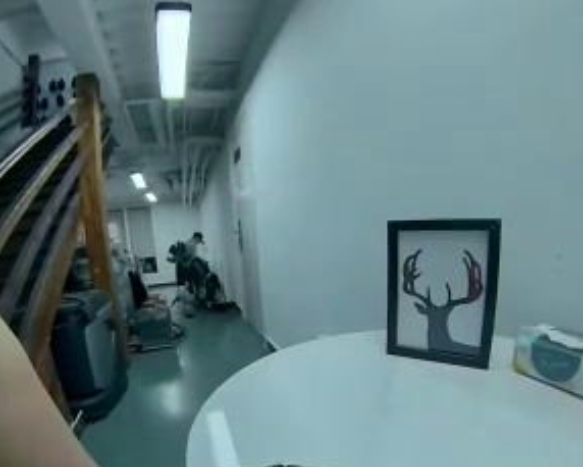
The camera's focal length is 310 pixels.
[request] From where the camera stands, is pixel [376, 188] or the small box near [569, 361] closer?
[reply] small box near [569, 361]
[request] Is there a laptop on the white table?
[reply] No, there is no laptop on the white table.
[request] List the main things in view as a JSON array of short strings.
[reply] ["white round table", "framed deer picture", "tissue box", "dark bin-like container", "wooden post", "metal railings", "ceiling lights", "door", "person in the background"]
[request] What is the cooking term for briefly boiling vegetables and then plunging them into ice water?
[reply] Blanching
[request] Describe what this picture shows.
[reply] A round white table holds a black-framed deer silhouette and a box with a teal design, beside a long hallway with ceiling lights, wooden posts and a person in the background.
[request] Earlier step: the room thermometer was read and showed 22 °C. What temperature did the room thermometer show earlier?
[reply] The room thermometer showed 22 °C.
